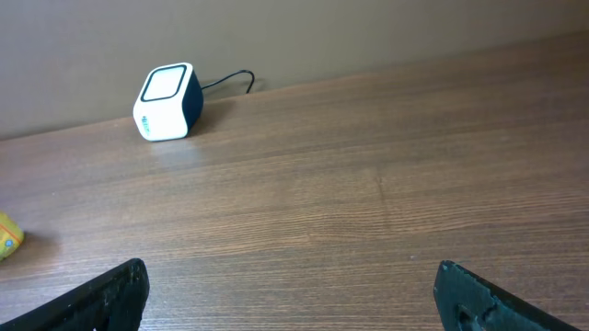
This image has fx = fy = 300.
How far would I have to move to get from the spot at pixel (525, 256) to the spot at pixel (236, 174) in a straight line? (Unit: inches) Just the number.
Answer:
11.8
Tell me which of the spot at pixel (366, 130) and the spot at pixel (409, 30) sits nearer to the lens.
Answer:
spot at pixel (366, 130)
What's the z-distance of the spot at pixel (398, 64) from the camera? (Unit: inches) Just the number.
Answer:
22.4
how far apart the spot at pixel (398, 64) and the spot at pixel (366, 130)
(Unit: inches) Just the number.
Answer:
9.5
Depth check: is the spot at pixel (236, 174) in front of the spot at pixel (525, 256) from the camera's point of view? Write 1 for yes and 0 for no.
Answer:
0
